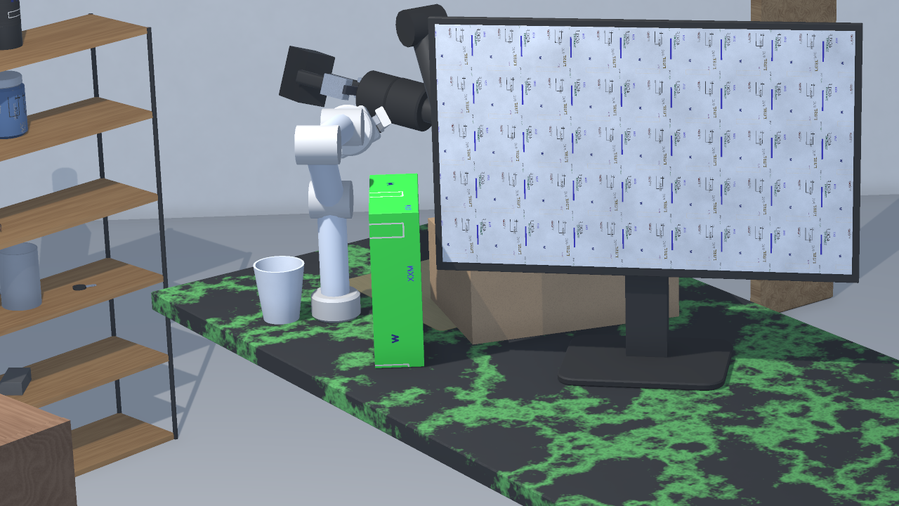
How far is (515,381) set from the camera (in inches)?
151.84

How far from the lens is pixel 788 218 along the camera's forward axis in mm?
3790

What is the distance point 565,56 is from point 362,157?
289.4cm

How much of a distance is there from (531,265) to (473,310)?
0.14 metres

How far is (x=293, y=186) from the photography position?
21.879 ft

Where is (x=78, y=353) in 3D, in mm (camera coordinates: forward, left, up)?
(5403, 684, -186)

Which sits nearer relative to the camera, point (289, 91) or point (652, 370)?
point (652, 370)

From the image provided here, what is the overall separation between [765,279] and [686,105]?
0.837 ft

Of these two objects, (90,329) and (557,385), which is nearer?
(557,385)

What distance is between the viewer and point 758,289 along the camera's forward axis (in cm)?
592.4

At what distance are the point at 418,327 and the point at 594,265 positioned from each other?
249mm

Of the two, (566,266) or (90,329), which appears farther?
(90,329)

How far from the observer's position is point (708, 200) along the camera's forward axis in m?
3.80

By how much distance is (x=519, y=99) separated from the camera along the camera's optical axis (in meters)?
3.80

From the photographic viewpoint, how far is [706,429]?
12.075 ft

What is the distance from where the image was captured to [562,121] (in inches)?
149.75

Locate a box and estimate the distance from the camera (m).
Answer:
(308, 65), 4.650 m

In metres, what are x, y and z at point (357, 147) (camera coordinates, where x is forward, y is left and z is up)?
(4.221, 0.133, 0.151)
